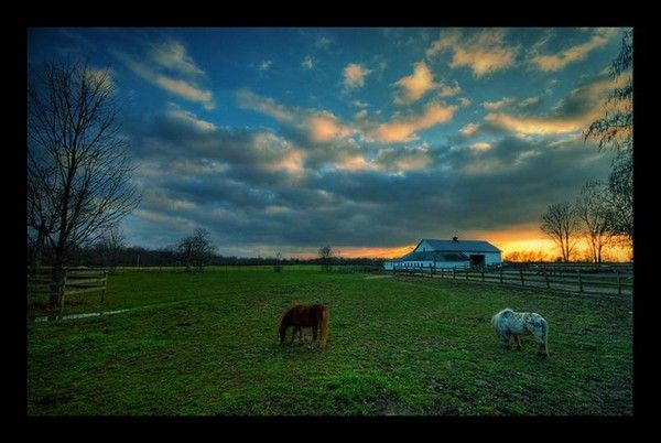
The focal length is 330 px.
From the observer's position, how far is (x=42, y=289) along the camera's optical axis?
1212 cm

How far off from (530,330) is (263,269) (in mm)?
64468

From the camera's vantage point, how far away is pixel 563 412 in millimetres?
4238

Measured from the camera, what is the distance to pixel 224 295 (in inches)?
744

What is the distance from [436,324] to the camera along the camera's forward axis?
1003 centimetres

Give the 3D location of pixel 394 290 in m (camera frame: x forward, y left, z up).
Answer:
(21.73, -4.27, -4.56)

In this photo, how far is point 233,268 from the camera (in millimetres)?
73312

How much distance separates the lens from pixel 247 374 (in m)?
5.66

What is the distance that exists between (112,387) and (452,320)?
9.30 metres

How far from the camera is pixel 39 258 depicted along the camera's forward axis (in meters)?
13.0

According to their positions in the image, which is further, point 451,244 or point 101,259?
point 451,244

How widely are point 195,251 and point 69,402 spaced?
62964mm

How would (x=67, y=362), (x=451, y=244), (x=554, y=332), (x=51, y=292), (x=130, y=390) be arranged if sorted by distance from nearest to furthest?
(x=130, y=390) → (x=67, y=362) → (x=554, y=332) → (x=51, y=292) → (x=451, y=244)

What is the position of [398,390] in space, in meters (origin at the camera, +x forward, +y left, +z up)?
(4.83, -1.00, -2.49)

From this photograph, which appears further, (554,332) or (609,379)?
(554,332)

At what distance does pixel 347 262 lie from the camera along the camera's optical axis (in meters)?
78.6

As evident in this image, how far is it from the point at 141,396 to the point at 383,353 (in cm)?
444

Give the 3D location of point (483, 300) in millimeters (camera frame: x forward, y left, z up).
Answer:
(15641, -7268, -3752)

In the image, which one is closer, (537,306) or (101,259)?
(537,306)

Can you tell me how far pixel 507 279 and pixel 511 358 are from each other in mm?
18259

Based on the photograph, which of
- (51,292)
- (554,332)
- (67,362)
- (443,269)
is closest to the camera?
(67,362)

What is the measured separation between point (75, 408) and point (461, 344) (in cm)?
723

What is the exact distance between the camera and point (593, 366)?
5996mm
